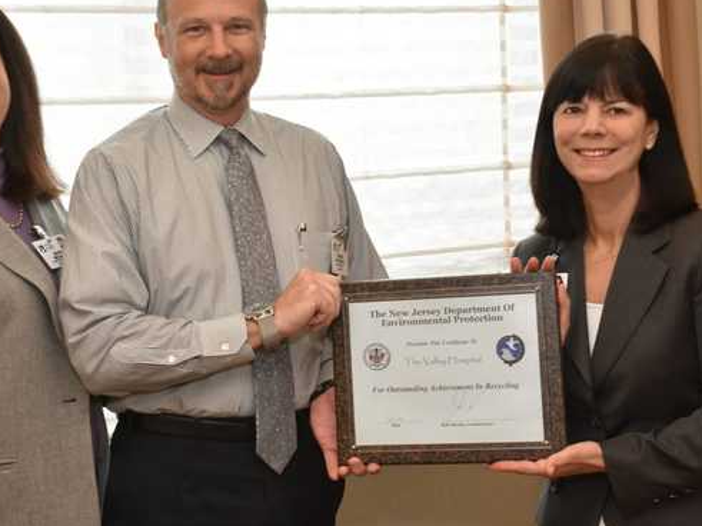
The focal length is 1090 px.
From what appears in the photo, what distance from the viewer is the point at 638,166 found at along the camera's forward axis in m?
2.33

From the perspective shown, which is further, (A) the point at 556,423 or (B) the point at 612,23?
(B) the point at 612,23

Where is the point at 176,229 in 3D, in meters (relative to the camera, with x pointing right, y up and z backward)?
(-0.37, 0.07, -2.30)

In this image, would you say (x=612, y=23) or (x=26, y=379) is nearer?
(x=26, y=379)

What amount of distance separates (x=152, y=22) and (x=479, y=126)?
115cm

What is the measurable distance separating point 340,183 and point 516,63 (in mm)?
1278

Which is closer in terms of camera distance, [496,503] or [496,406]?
[496,406]

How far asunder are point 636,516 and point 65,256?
1275 mm

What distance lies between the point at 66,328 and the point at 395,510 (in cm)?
165

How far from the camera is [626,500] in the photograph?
2.16m

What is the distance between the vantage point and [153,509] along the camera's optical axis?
2261 millimetres

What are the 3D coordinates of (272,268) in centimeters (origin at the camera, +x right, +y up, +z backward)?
(-17, -1, -237)

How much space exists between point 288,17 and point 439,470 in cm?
152

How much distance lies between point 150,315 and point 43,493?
1.38 feet

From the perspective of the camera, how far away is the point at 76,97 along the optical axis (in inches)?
120

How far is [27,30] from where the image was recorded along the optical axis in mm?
2989

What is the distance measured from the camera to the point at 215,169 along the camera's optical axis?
2.40m

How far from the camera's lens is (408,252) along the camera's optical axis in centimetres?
353

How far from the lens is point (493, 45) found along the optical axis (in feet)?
11.8

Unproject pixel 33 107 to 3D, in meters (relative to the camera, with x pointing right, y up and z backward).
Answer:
(-0.71, 0.35, -2.40)

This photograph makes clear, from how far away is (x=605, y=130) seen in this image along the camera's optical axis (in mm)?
2237
